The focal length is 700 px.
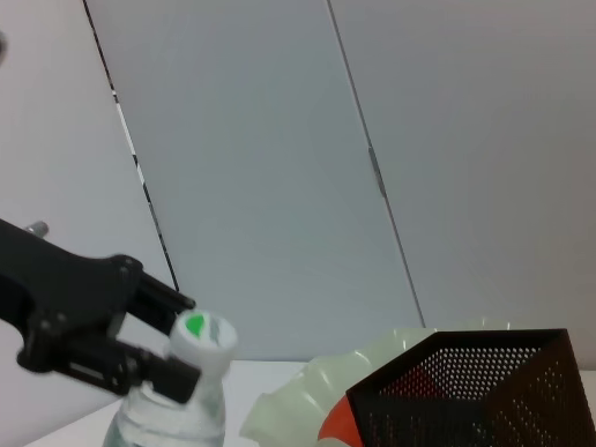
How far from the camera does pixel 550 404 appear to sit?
0.287m

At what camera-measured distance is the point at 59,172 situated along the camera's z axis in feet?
2.890

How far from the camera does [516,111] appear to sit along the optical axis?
20.81 inches

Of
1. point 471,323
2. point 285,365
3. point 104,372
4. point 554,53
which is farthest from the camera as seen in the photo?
point 285,365

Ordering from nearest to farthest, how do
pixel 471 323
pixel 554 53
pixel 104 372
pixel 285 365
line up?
pixel 104 372 < pixel 554 53 < pixel 471 323 < pixel 285 365

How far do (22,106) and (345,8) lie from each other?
455 mm

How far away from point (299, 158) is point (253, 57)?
11.5cm

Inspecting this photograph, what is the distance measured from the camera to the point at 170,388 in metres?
0.330

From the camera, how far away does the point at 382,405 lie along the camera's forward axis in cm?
29.4

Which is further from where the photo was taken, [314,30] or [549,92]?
[314,30]

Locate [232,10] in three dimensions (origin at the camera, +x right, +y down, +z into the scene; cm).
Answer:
(-6.7, -21.9, 72.1)

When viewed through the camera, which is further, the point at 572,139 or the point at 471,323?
the point at 471,323

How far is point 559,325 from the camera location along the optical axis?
55.5 cm

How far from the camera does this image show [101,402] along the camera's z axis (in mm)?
884

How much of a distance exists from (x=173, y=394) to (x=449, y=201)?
339 mm

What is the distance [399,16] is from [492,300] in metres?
0.250

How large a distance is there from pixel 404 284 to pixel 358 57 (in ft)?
0.703

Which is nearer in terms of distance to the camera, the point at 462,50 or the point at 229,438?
the point at 462,50

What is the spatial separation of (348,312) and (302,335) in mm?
88

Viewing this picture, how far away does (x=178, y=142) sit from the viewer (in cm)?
85.8

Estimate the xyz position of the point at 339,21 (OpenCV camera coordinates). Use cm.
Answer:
(3.7, -18.1, 62.6)

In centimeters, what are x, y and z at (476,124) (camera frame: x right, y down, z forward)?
(14.2, -7.9, 55.6)

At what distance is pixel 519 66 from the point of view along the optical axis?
517 millimetres
